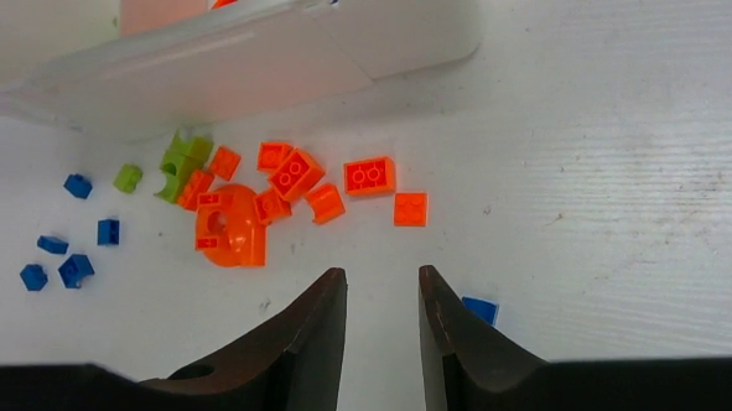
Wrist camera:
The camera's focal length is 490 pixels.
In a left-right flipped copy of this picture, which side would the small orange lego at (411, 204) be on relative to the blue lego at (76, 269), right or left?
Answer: left
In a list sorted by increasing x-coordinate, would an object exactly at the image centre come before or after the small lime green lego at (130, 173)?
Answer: after
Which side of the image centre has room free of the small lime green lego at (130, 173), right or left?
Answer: right
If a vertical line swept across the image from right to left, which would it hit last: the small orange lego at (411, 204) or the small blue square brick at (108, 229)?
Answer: the small blue square brick
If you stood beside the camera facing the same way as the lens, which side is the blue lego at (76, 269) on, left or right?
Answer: left
